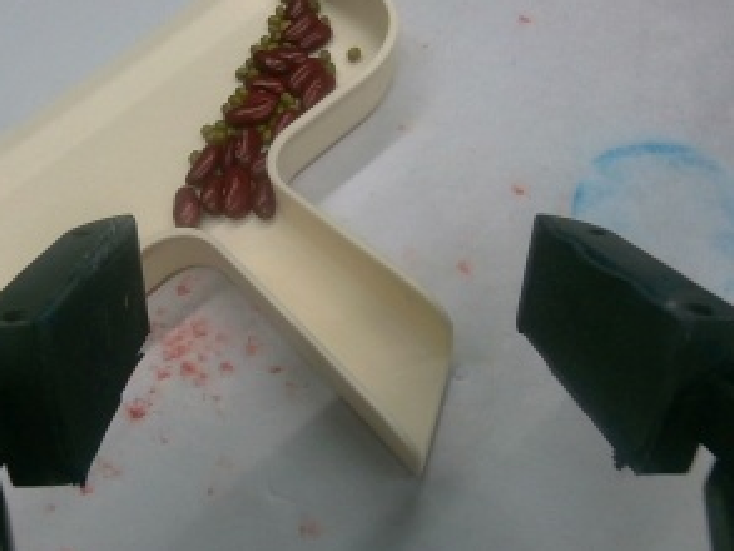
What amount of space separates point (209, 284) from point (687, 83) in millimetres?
150

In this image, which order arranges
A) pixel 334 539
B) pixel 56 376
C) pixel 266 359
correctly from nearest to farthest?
pixel 56 376
pixel 334 539
pixel 266 359

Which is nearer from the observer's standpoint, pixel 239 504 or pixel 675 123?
pixel 239 504

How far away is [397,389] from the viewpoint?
0.427 feet

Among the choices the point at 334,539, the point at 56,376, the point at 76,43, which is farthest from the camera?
the point at 76,43

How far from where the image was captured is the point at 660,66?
0.572ft

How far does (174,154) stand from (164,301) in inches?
2.18

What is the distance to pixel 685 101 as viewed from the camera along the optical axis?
167mm

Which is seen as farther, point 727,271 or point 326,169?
point 326,169

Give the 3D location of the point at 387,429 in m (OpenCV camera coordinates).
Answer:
(0.004, 0.034, 0.120)

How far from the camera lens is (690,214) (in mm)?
148

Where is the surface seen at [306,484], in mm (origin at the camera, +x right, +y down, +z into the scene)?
(-14, 47, 121)

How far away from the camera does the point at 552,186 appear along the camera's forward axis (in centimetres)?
15.6

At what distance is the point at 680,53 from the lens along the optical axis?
0.577 feet

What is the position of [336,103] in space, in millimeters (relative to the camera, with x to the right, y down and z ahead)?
(-9, -49, 155)

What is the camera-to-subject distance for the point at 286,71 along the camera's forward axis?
0.180 meters

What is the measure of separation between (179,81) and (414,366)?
135 mm

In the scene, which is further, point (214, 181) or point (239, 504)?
point (214, 181)

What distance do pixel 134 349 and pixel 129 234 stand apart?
2.1 cm

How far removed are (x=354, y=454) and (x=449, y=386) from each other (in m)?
0.027

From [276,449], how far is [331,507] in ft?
0.060

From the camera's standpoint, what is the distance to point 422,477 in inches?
4.75

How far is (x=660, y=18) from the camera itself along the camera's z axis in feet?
0.605
